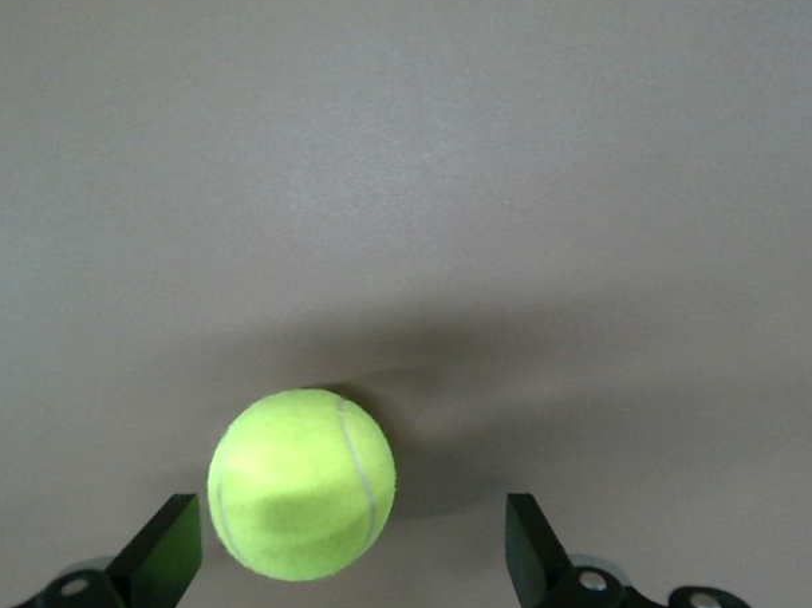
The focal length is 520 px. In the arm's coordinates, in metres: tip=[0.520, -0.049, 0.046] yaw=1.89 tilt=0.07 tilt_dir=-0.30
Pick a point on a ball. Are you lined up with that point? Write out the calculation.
Ball: pixel (302, 484)
Where the gripper would land: (355, 500)
Gap right in the picture ≈ -0.017 m
Gap up in the picture ≈ 0.007 m
Picture right, in the arm's axes = (cos(yaw), sin(yaw)) = (cos(1.89), sin(1.89)) = (-0.314, 0.949)
Picture up, in the arm's axes = (-sin(yaw), cos(yaw)) = (-0.949, -0.314)
Move = gap right * picture right + gap up * picture up = -0.017 * (-0.314, 0.949) + 0.007 * (-0.949, -0.314) = (-0.001, -0.018) m
Target = tip + move = (0.520, -0.049) + (-0.001, -0.018) = (0.519, -0.067) m
Distance to move = sqrt((-0.001)^2 + (-0.018)^2) = 0.018 m
Lined up (within 0.02 m)? 0.018 < 0.02, so yes
